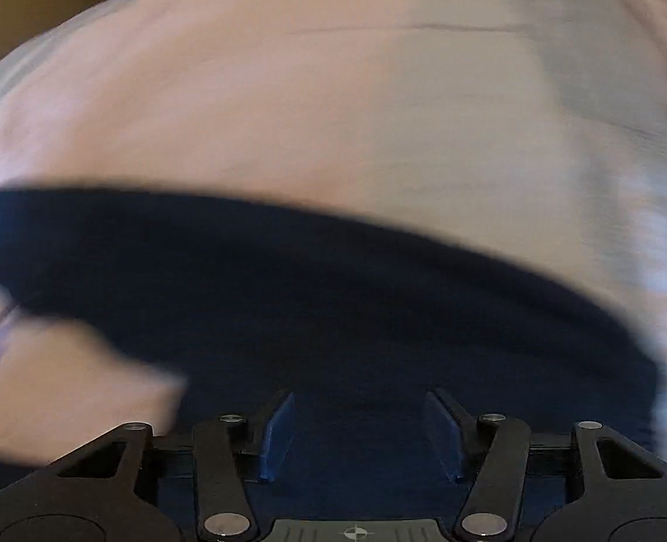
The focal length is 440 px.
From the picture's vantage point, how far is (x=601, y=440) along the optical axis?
75 millimetres

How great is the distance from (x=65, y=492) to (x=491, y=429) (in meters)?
0.089

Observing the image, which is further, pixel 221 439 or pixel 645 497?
pixel 221 439

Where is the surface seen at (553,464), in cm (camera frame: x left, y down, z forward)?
(-4.6, 4.1, 7.8)

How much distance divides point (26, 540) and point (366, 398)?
0.242m

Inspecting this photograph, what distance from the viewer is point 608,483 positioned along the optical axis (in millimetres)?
58

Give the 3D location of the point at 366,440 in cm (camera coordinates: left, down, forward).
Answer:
(-2.0, 10.3, 25.3)

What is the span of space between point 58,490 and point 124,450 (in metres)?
0.022

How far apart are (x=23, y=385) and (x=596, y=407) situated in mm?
461

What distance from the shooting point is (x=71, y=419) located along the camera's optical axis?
28.7cm

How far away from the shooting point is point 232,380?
0.946ft

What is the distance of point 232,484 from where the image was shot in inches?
2.69

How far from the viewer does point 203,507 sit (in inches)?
2.38

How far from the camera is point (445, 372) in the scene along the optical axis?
0.910 feet

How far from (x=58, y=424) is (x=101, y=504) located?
0.304 m

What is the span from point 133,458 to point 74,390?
293 mm

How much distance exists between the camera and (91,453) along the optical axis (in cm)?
7.5

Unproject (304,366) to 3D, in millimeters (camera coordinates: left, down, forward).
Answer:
(20, 65, 292)

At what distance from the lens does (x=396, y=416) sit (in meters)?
0.261
